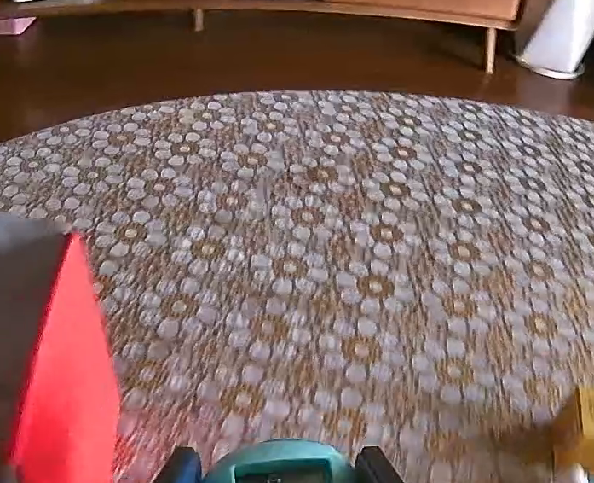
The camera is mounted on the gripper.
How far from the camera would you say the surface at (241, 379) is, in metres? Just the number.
0.302
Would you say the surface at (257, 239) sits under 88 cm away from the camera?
Yes
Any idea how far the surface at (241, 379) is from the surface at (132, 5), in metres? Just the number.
1.413
